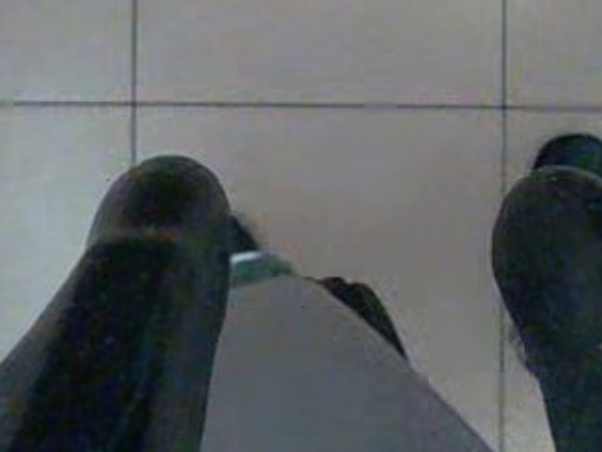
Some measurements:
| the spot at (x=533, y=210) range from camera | 3.7in |
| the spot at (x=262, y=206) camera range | 24.6in |
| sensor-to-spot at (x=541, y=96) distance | 24.5in |
